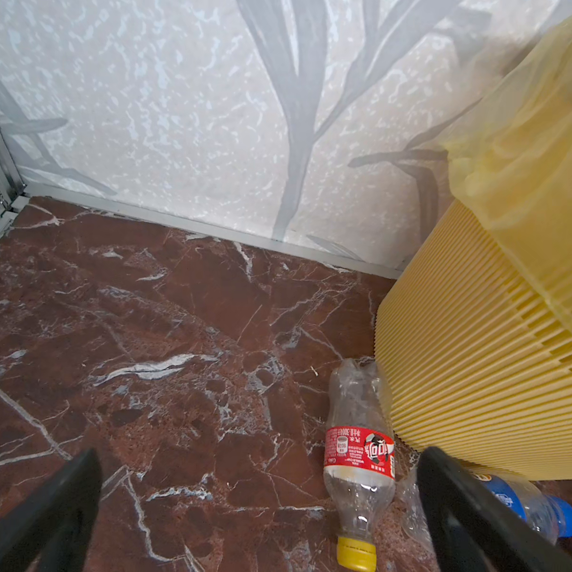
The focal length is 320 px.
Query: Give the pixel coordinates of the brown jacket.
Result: not in view
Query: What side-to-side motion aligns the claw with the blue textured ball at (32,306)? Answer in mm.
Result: blue textured ball not found
